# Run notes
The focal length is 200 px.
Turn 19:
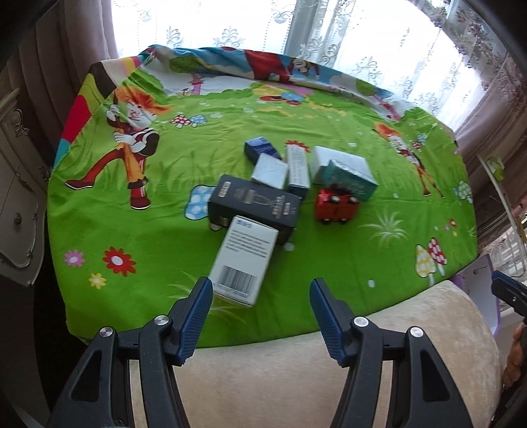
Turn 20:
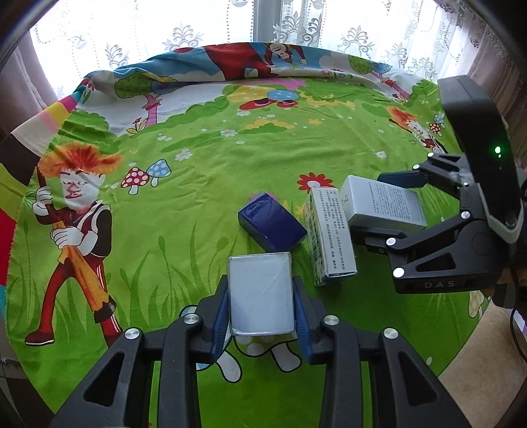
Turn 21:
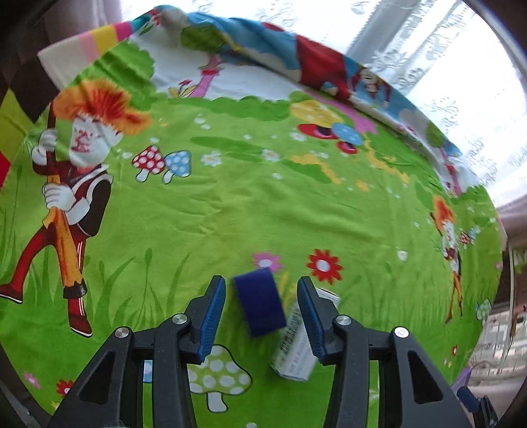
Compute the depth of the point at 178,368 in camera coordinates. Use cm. 5.0
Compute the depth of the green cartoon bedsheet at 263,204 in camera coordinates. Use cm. 18.9
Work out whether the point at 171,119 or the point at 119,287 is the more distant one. point at 171,119
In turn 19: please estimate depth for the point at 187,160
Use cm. 25.4
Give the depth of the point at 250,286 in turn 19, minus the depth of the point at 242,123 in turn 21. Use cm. -6.6
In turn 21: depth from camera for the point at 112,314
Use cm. 12.5
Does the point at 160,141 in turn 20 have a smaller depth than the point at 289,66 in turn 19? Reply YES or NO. YES
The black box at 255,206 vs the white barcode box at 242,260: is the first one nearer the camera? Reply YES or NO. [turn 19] NO
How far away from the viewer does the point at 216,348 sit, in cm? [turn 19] 15.5
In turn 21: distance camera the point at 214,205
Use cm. 17.7
